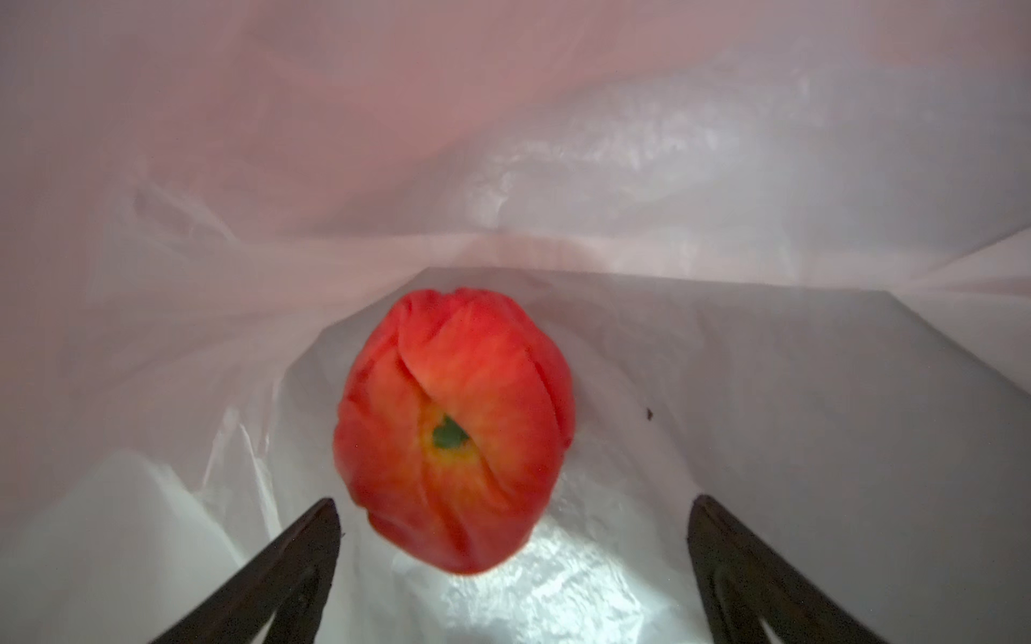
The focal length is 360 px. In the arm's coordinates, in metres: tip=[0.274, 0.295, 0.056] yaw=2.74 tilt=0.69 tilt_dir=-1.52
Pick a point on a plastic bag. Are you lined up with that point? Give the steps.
Plastic bag: pixel (781, 392)
Where the gripper would land if lowered straight down: (511, 523)
Offset right in the image ≈ 0.076 m
Offset up in the image ≈ 0.031 m
Image right, in the arm's axes = (cos(yaw), sin(yaw)) = (cos(2.74), sin(2.74)) = (-0.920, 0.391)
Image up, in the arm's axes = (-sin(yaw), cos(yaw)) = (-0.391, -0.920)
Move = offset right · image right + offset up · image up = 0.076 · (-0.920, 0.391) + 0.031 · (-0.391, -0.920) = (-0.082, 0.001) m
Target = tip + move = (0.274, 0.295) + (-0.082, 0.001) = (0.192, 0.296) m
Distance to move = √((-0.082)² + 0.001²) = 0.082 m
Lined up (within 0.02 m)? 0.082 ≥ 0.02, so no
